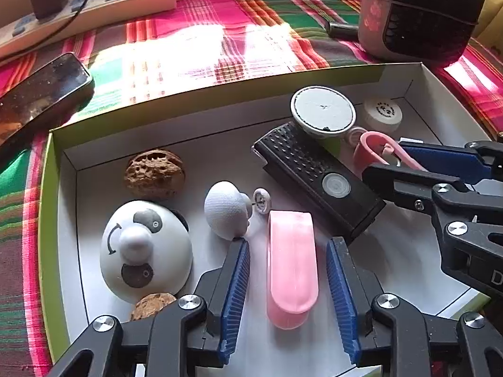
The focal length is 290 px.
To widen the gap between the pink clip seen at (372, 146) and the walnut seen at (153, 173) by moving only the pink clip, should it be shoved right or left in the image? Right
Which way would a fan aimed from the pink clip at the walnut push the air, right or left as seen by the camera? Left
